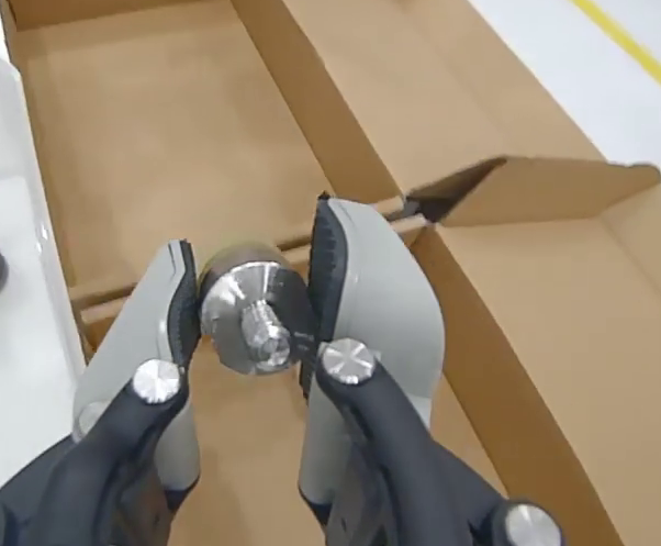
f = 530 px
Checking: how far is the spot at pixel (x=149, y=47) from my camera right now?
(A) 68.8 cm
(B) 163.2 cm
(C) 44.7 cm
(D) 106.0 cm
(C) 44.7 cm
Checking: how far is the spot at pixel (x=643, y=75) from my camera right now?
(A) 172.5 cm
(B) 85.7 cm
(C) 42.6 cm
(A) 172.5 cm
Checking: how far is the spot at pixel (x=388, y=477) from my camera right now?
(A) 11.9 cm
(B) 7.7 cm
(B) 7.7 cm
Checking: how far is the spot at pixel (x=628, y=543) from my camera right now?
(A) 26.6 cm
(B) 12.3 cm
(A) 26.6 cm
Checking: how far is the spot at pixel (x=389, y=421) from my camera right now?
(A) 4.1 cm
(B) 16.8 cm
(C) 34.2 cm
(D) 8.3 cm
(D) 8.3 cm
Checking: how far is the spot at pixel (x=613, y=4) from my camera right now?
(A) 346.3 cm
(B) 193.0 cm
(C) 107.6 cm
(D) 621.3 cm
(B) 193.0 cm
